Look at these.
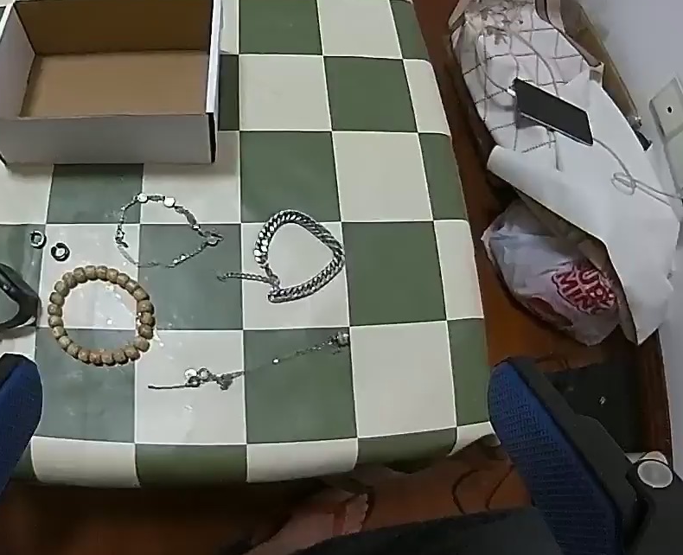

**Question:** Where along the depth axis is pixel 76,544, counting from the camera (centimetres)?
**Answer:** 65.4 centimetres

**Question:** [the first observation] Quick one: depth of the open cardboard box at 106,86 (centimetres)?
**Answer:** 39.4 centimetres

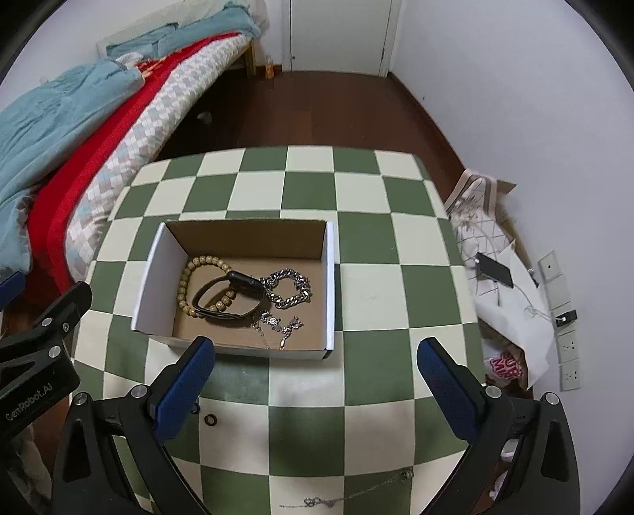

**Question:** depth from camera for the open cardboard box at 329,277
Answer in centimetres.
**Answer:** 19.7 centimetres

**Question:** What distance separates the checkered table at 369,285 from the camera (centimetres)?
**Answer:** 27.3 centimetres

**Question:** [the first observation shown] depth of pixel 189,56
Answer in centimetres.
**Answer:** 41.5 centimetres

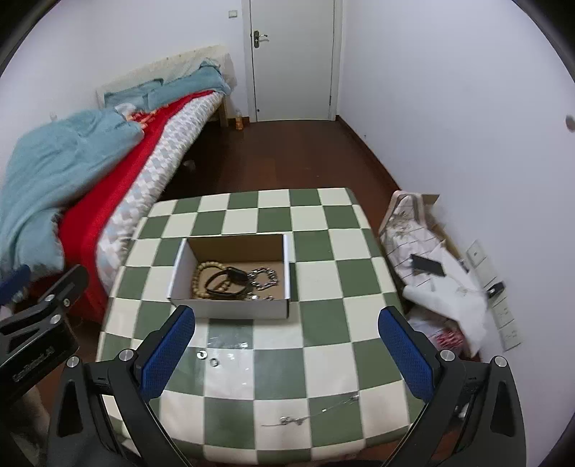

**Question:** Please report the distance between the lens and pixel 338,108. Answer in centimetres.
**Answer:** 201.1 centimetres

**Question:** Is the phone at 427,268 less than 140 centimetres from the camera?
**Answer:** yes

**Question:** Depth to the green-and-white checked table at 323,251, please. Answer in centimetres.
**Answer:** 42.6 centimetres

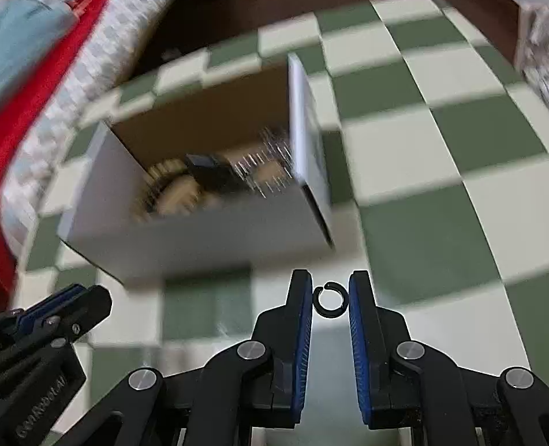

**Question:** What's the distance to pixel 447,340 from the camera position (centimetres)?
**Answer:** 16.9 centimetres

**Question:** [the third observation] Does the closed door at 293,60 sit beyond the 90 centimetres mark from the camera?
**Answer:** yes

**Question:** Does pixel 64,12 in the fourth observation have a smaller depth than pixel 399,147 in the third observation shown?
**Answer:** yes

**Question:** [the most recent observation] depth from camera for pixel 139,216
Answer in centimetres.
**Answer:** 29.8 centimetres

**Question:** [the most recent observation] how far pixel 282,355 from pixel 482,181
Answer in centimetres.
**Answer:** 19.9 centimetres

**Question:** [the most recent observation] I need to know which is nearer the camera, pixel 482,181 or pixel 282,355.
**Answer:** pixel 282,355

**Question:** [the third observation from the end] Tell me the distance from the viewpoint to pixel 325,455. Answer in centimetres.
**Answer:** 19.0 centimetres

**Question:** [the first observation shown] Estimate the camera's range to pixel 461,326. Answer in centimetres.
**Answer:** 39.8 centimetres

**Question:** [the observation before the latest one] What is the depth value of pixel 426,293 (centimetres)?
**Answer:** 59.1 centimetres

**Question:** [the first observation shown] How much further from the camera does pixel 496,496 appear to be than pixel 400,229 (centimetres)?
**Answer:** 43.1 centimetres

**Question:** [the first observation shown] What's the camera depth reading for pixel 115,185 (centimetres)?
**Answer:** 37.5 centimetres

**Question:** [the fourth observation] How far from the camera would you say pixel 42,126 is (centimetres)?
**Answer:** 49.6 centimetres

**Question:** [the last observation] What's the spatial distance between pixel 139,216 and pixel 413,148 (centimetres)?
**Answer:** 23.3 centimetres

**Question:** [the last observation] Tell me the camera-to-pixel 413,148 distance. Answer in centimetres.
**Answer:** 24.2 centimetres

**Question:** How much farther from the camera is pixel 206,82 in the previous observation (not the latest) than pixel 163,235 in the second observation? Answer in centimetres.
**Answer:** 119.8 centimetres

